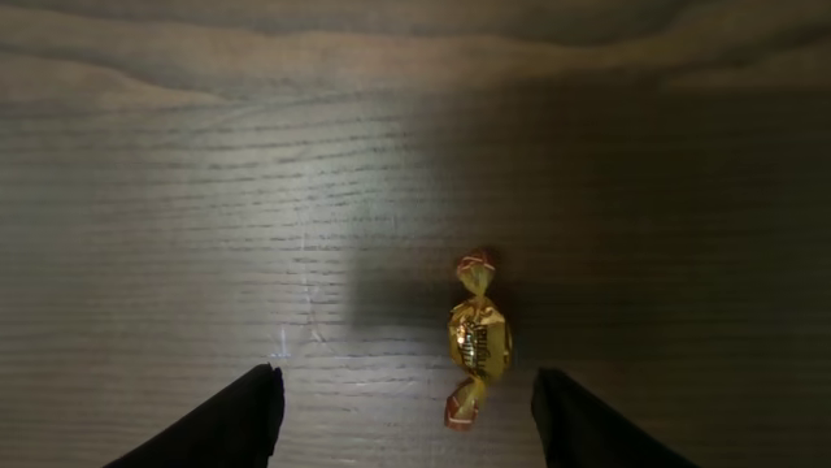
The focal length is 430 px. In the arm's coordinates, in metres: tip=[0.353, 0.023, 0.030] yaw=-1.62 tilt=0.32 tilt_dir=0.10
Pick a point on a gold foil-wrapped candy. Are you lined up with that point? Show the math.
Gold foil-wrapped candy: at (477, 341)
Going straight down, the gripper lands at: (422, 305)
Gap right in the image ≈ 0.017 m
Gap up in the image ≈ -0.005 m
Image right, in the arm's axes = (cos(yaw), sin(yaw)) = (cos(-1.62), sin(-1.62)) = (-0.049, -0.999)
Image up, in the arm's axes = (-sin(yaw), cos(yaw)) = (0.999, -0.049)
Move = gap right × image right + gap up × image up = 0.017 × (-0.049, -0.999) + (-0.005) × (0.999, -0.049) = (-0.006, -0.017) m
Target = tip + move = (0.353, 0.023) + (-0.006, -0.017) = (0.347, 0.006) m
Distance to move = √((-0.006)² + (-0.017)²) = 0.018 m
Lined up (within 0.02 m)? 0.018 < 0.02, so yes
